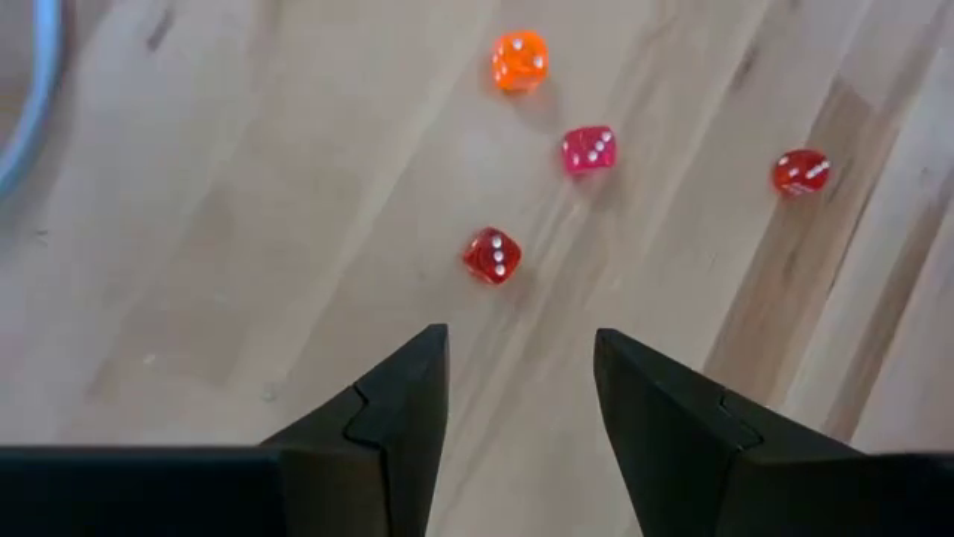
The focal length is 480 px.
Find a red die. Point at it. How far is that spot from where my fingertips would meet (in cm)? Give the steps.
Where the fingertips would meet: pixel (525, 356), depth ~ 11.0 cm
Red die: pixel (492, 254), depth ~ 15.0 cm
Ahead = object depth - fingertip depth = 15.0 - 11.0 = 4.0 cm
Right of the fingertips ~ -0.6 cm
Down from the fingertips ~ -2.5 cm
Distance = sqrt(ahead**2 + right**2 + down**2) = sqrt(4.0**2 + (-0.6)**2 + (-2.5)**2) = 4.8 cm
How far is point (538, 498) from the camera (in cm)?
16.9
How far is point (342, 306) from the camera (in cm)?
14.8
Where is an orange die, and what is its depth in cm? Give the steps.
Position in the image: (520, 64)
Edges: (519, 30), (519, 93)
Size in pixels = 93 - 30 = 63 px
Actual size ~ 1.9 cm
Distance from the camera = focal length * actual size / size in pixels = 480 * 1.9 / 63 = 14.5 cm
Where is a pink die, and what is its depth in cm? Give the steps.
Position in the image: (589, 149)
Edges: (560, 154), (616, 145)
Size in pixels = sqrt((616 - 560)**2 + (154 - 145)**2) = 57 px
Actual size ~ 1.9 cm
Distance from the camera = focal length * actual size / size in pixels = 480 * 1.9 / 57 = 16.0 cm
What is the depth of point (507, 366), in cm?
16.4
